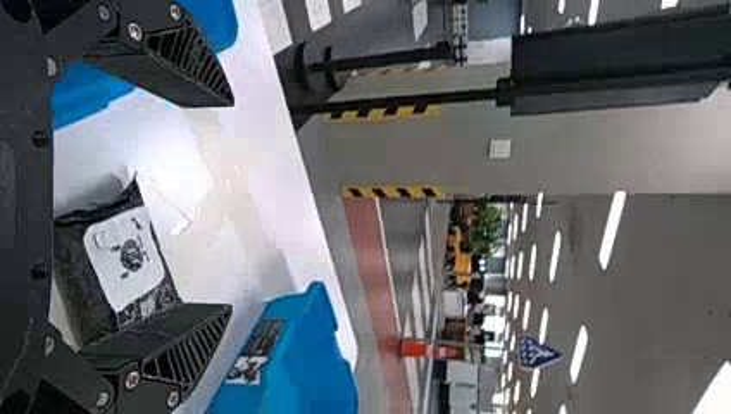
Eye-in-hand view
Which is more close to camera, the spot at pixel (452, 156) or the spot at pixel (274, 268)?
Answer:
spot at pixel (274, 268)
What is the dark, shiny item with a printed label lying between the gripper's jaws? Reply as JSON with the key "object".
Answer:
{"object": "packet"}
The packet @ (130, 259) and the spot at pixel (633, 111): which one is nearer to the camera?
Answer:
packet @ (130, 259)
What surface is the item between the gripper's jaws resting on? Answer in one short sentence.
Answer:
It is resting on a white tabletop.
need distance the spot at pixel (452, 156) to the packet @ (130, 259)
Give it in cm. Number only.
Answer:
237
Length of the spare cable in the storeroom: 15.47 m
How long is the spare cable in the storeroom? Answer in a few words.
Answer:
15.47 m
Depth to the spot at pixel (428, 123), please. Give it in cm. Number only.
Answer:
240
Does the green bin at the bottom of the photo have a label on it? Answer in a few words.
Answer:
Yes, but the bin is blue.
